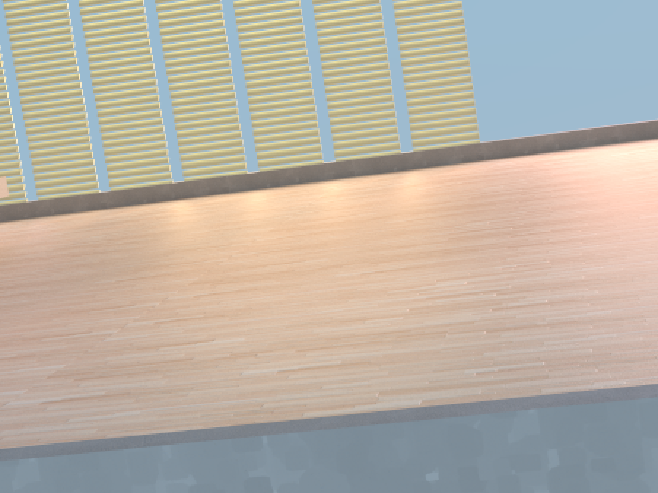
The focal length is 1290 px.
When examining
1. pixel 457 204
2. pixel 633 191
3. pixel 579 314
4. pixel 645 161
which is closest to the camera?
pixel 579 314

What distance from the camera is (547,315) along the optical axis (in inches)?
160

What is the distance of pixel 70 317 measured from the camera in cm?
543

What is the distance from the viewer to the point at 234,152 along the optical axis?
10.6 metres

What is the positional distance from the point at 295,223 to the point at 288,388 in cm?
409

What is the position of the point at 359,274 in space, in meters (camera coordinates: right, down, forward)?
(0.13, 0.12, 5.42)

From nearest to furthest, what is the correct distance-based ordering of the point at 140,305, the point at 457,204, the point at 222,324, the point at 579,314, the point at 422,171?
the point at 579,314, the point at 222,324, the point at 140,305, the point at 457,204, the point at 422,171

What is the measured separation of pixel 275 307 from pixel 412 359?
1.29 meters

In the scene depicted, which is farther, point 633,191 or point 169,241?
point 169,241

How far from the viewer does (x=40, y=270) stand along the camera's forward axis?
7.20 meters

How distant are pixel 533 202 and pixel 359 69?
3.58 metres

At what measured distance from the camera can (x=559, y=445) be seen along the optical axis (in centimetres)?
255

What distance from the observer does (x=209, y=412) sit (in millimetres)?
3482

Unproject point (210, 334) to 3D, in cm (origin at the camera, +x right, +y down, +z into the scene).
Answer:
(-42, 31, 458)

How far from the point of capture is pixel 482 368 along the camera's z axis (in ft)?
11.5

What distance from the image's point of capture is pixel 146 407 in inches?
143

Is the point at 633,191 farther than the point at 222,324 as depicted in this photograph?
Yes

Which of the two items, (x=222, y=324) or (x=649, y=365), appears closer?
(x=649, y=365)

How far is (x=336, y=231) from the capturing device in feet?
23.1

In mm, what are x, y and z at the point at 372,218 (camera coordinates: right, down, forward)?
(251, -162, 7392)

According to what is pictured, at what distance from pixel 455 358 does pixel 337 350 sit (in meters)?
0.47

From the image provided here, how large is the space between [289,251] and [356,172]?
401 cm

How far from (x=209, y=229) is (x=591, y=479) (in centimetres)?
566
